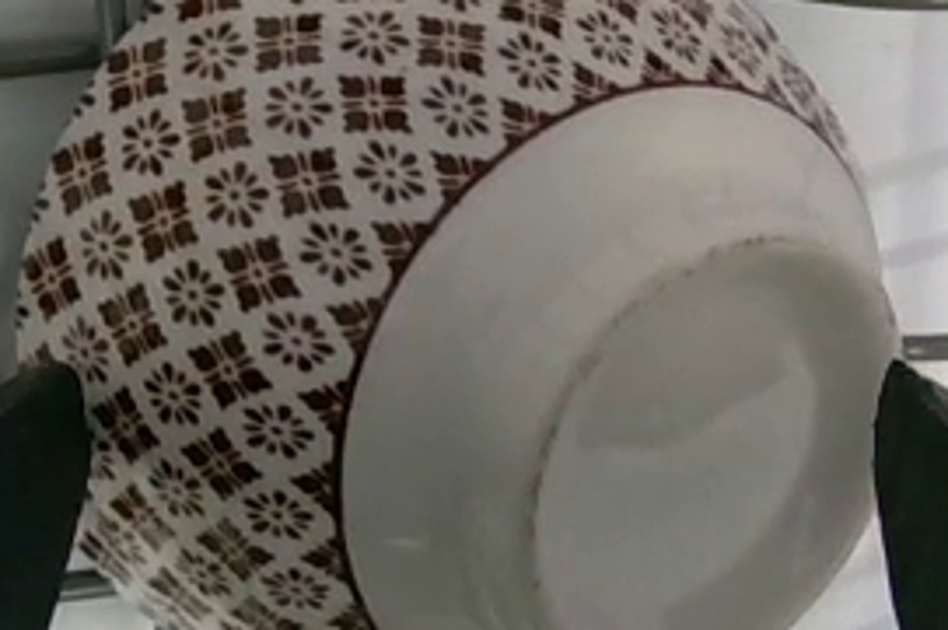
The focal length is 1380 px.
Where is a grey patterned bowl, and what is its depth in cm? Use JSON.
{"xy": [460, 330], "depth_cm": 13.4}
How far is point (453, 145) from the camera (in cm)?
13.7
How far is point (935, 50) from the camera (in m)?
0.25
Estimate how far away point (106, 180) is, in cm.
14.9
